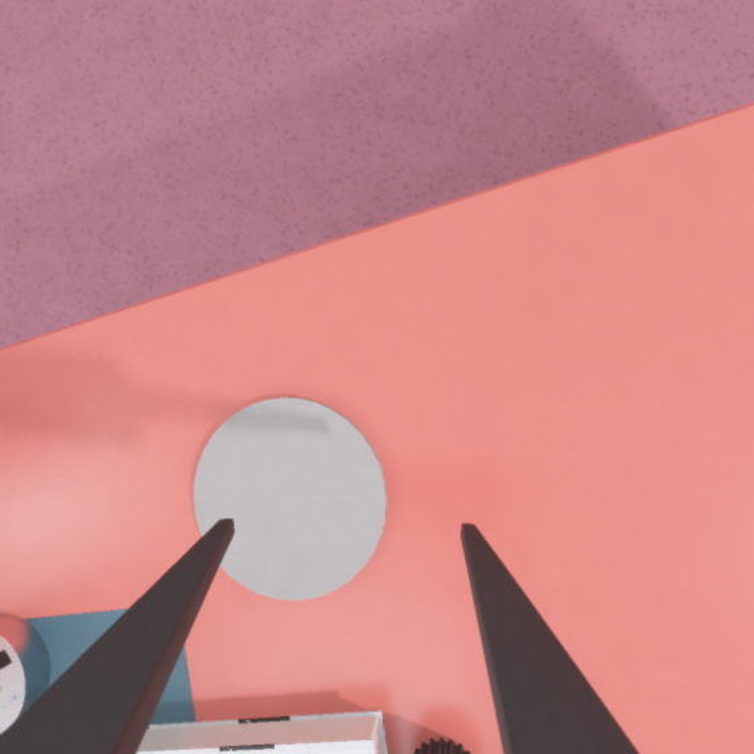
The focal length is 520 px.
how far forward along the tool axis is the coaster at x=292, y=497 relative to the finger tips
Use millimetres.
Along where the gripper points, the separation between its tips and the coaster at x=292, y=497 is 64 millimetres.
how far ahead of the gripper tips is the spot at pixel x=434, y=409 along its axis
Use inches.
Moving straight along its axis, the tool tip reaches the level of the spot at pixel x=434, y=409 after 2.9 inches.
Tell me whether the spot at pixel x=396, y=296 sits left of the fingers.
No
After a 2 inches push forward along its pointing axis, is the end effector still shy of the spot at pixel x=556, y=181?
Yes
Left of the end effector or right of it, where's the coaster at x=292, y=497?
Compared with the jaws, the coaster at x=292, y=497 is off to the left.
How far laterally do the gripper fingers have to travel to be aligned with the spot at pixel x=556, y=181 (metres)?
Compared with the fingertips, the spot at pixel x=556, y=181 sits off to the side by 0.082 metres right.
